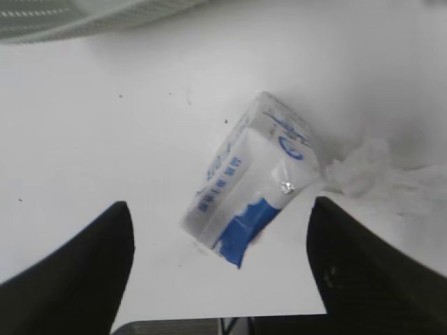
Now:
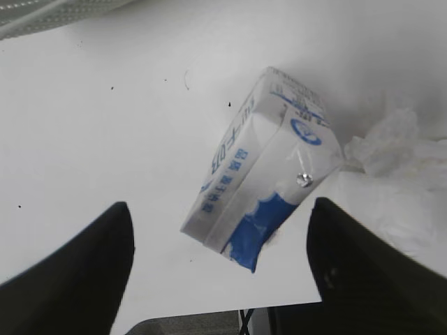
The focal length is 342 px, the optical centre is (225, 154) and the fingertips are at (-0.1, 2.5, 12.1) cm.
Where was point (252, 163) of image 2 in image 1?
[244, 170]
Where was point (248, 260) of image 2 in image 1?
[235, 257]
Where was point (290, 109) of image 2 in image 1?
[279, 129]
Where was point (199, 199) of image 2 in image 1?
[195, 200]
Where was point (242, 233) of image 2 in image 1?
[231, 232]
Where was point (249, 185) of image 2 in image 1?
[240, 189]
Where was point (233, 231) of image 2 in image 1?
[224, 229]
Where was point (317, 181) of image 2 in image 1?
[297, 190]
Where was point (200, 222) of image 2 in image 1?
[196, 219]
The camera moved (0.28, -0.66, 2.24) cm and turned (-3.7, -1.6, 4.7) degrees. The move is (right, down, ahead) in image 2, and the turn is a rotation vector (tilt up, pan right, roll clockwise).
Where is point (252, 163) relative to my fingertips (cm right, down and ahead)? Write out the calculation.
Same point in image 1: (244, 170)
Lens distortion: small
Without the rotation = (244, 170) rotated by (3.7, 1.6, -4.7) degrees = (254, 146)
Disparity in y = 146 - 163 = -17 px
Pixels from centre = 146 - 154 = -8 px
Depth = (focal length × move down - pixels from centre × move ahead) / disparity = (342 × (-0.66) - (-8) × 2.24) / (-17) = (-225.72 - (-17.92)) / (-17) = -207.8 / (-17) = 12.2 cm
Right of the camera = (x - centre x) × depth / focal length = (252 - 225) × 12.2 / 342 = 1.0 cm
Down from the camera = (y - centre y) × depth / focal length = (163 - 154) × 12.2 / 342 = 0.3 cm
From the fingertips = (right, down, depth) - fingertips = (1.0, 0.3, 12.2) - (-0.1, 2.5, 12.1) = (1.1, -2.2, 0.1) cm
Would closing now pinch that exact spot? no
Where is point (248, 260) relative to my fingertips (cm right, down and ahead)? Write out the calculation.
Same point in image 1: (235, 257)
Lens distortion: small
Without the rotation = (235, 257) rotated by (3.7, 1.6, -4.7) degrees = (252, 232)
Disparity in y = 232 - 260 = -28 px
Pixels from centre = 232 - 154 = 78 px
Depth = (focal length × move down - pixels from centre × move ahead) / disparity = (342 × (-0.66) - 78 × 2.24) / (-28) = (-225.72 - 174.72) / (-28) = -400.44 / (-28) = 14.3 cm
Right of the camera = (x - centre x) × depth / focal length = (248 - 225) × 14.3 / 342 = 1.0 cm
Down from the camera = (y - centre y) × depth / focal length = (260 - 154) × 14.3 / 342 = 4.4 cm
From the fingertips = (right, down, depth) - fingertips = (1.0, 4.4, 14.3) - (-0.1, 2.5, 12.1) = (1.1, 1.9, 2.2) cm
Would closing now pinch that exact spot? no
